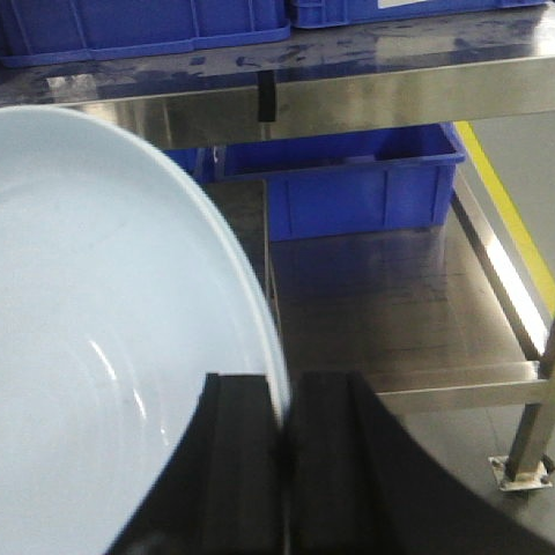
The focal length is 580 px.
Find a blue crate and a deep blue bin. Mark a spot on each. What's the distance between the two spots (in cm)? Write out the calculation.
Blue crate: at (379, 179), depth: about 112.3 cm
Deep blue bin: at (53, 31), depth: about 68.6 cm
Gap across the image: about 46.9 cm
Depth gap = 112.3 - 68.6 = 43.7 cm
Total distance = sqrt(gap across the image^2 + depth gap^2) = sqrt(46.9^2 + 43.7^2) = 64.1 cm
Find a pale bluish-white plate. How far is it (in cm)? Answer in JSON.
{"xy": [84, 286], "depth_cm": 16.9}
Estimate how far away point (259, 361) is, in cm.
13.0
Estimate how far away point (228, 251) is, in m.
0.133
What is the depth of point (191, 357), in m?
0.153
